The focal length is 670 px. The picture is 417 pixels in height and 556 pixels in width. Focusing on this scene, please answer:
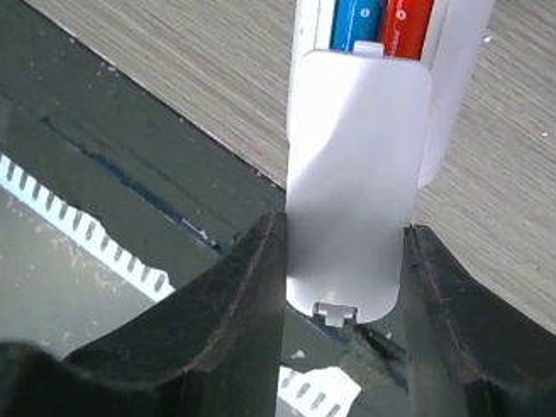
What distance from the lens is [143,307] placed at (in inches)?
17.44

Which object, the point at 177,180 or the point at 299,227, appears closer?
the point at 299,227

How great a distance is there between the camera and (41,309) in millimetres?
490

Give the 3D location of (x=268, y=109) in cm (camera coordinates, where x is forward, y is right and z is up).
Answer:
(33.8, -0.4, 5.1)

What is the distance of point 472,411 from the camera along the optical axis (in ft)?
0.179

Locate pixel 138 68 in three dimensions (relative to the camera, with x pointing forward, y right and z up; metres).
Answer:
(0.364, -0.075, 0.076)

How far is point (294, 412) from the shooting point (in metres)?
0.426

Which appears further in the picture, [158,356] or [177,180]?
[177,180]

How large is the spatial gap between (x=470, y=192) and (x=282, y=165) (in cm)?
9.9

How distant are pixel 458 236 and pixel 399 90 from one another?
212mm

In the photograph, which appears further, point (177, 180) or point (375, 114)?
point (177, 180)

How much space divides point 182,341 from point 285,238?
0.058 m

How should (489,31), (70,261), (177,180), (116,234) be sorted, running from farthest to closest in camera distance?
(70,261) > (116,234) > (177,180) > (489,31)

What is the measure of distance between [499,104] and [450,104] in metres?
0.151

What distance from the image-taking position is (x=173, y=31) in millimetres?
343

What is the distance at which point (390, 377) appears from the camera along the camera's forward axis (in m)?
0.373

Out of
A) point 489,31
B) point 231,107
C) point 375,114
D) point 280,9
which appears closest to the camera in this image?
point 375,114

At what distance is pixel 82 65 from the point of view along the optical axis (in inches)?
14.93

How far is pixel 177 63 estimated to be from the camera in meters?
0.351

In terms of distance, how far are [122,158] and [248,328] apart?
321mm

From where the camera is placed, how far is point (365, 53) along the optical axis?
0.407 ft

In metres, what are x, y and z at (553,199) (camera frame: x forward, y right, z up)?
(0.291, 0.125, 0.004)

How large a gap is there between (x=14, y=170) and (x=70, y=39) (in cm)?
10.7
